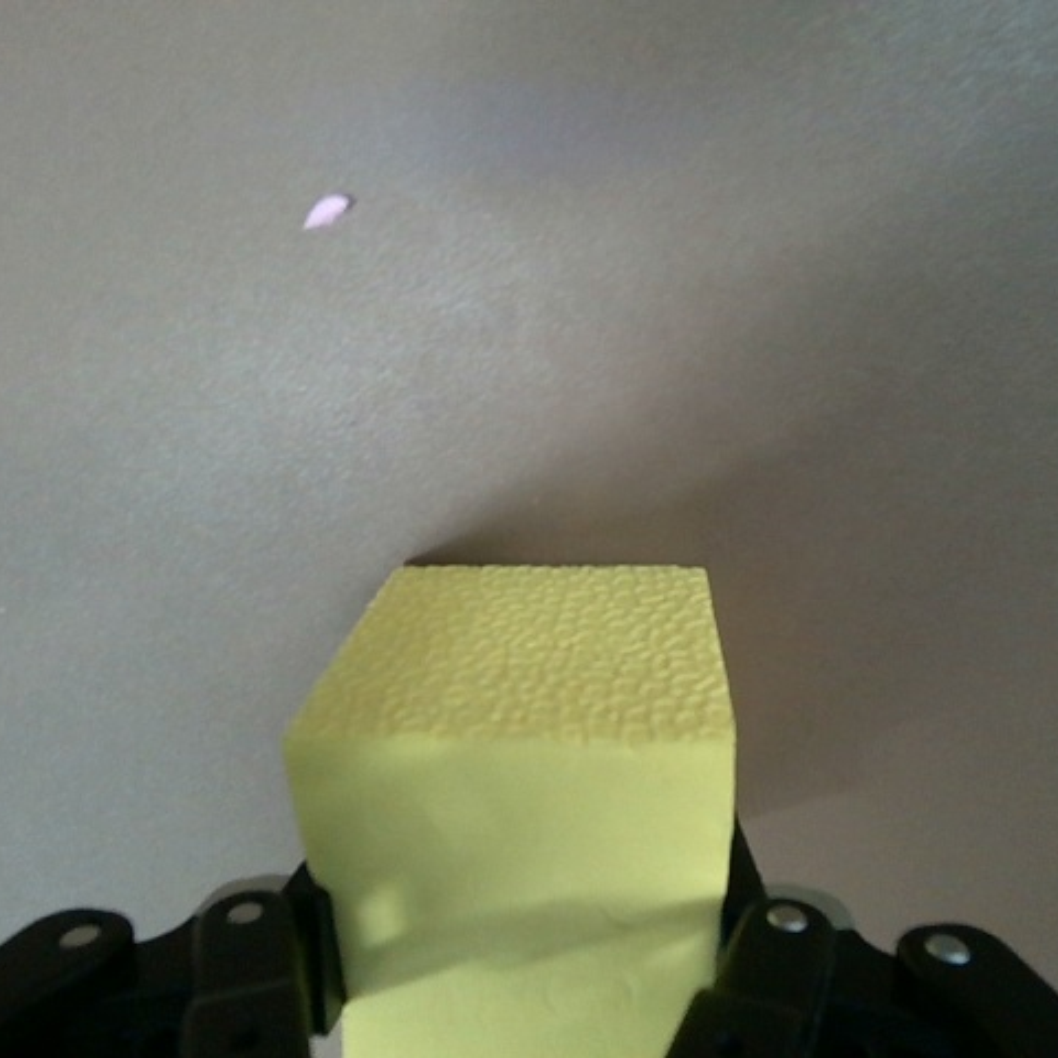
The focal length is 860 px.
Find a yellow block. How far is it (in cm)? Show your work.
Position in the image: (512, 748)
Edge pixels: (296, 812), (732, 812)
Span in pixels = 732 − 296 = 436 px
Physical span ≈ 5.9 cm
Distance = focal length × physical span ÷ span in pixels = 860 × 5.9 ÷ 436 = 11.6 cm
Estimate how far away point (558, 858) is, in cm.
11.8
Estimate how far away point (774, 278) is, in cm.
14.5
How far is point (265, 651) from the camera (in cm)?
17.6
